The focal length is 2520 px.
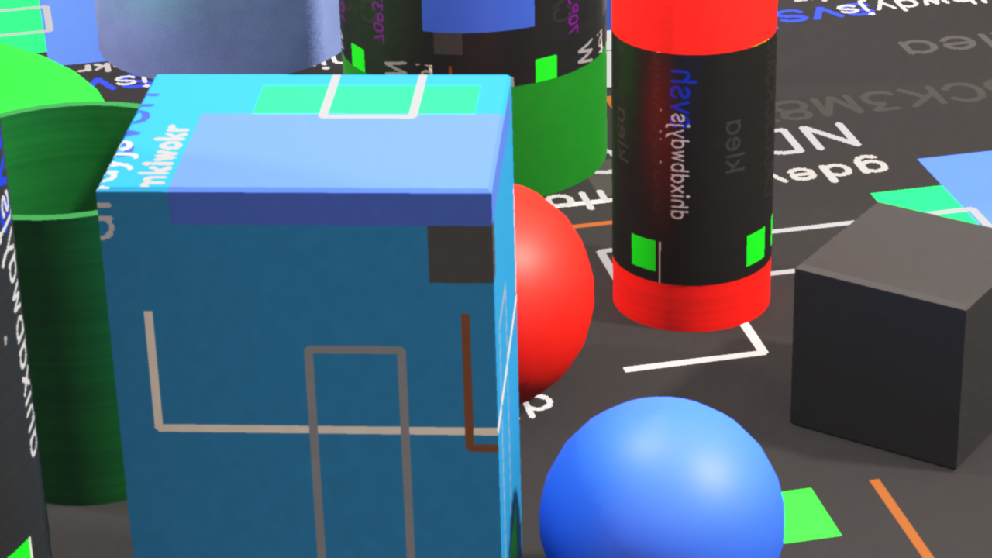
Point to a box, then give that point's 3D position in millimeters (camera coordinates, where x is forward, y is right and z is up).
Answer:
[316,316], at (527, -38, -8)

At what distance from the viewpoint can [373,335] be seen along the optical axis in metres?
0.528

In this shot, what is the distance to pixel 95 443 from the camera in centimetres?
64.0

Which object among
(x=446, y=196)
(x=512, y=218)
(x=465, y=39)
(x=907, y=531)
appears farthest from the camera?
(x=465, y=39)

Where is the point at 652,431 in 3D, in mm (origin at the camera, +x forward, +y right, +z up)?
(565, 35, -34)

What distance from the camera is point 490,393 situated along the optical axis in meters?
0.532

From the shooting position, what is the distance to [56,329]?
62.0 centimetres

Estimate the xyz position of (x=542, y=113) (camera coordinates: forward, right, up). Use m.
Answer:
(0.808, 0.015, 0.053)

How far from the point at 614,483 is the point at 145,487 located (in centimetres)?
10.3

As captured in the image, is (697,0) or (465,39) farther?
(465,39)

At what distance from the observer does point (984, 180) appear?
2.702 ft

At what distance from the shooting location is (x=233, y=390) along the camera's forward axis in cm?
53.6

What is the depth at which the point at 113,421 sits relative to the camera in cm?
63.8

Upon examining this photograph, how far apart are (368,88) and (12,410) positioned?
10.8 centimetres

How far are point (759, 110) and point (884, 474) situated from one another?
115 millimetres

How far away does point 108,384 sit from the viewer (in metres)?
0.632

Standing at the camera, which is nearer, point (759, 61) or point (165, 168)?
point (165, 168)

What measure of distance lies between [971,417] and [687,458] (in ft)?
0.410
